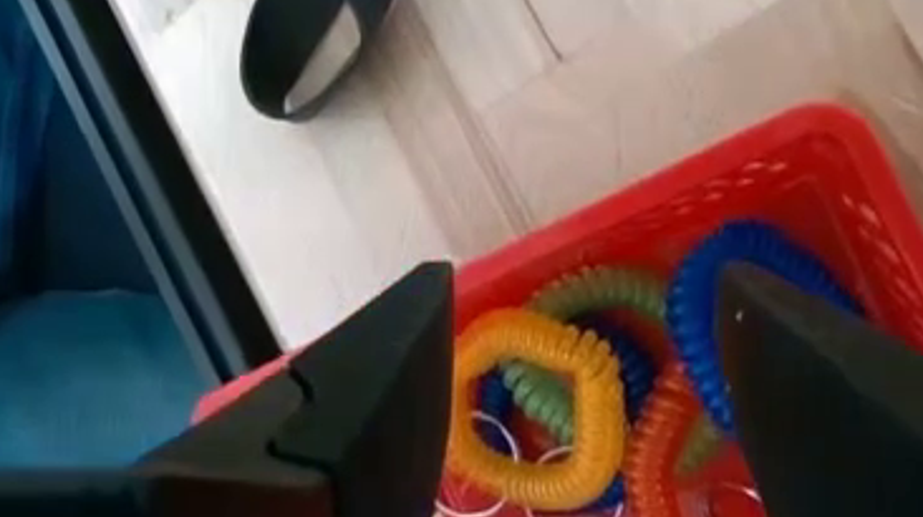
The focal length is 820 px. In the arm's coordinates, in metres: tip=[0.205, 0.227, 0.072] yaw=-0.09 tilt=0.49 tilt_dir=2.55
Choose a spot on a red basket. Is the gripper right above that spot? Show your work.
Red basket: pixel (863, 203)
Spot straight below the gripper: (714, 208)
Gap right in the picture: about 0.030 m
Gap up in the picture: about 0.009 m
Picture right, in the arm's axes = (cos(yaw), sin(yaw)) = (cos(-0.09), sin(-0.09)) = (0.996, -0.090)
Picture up, in the arm's axes = (-sin(yaw), cos(yaw)) = (0.090, 0.996)
Move = gap right * picture right + gap up * picture up = 0.030 * (0.996, -0.090) + 0.009 * (0.090, 0.996) = (0.031, 0.006) m
Goal = tip + move = (0.205, 0.227) + (0.031, 0.006) = (0.236, 0.233) m
Length of the move = sqrt(0.031^2 + 0.006^2) = 0.032 m
Lined up (within 0.02 m)? 0.032 >= 0.02, so no
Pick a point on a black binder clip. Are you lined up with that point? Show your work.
Black binder clip: pixel (316, 29)
Spot straight below the gripper: (714, 208)
Gap right in the picture: about -0.109 m
Gap up in the picture: about 0.038 m
Picture right, in the arm's axes = (cos(yaw), sin(yaw)) = (cos(-0.09), sin(-0.09)) = (0.996, -0.090)
Picture up, in the arm's axes = (-sin(yaw), cos(yaw)) = (0.090, 0.996)
Move = gap right * picture right + gap up * picture up = -0.109 * (0.996, -0.090) + 0.038 * (0.090, 0.996) = (-0.105, 0.048) m
Goal = tip + move = (0.205, 0.227) + (-0.105, 0.048) = (0.100, 0.275) m
Length of the move = sqrt((-0.105)^2 + 0.048^2) = 0.115 m
Lined up (within 0.02 m)? 0.115 >= 0.02, so no
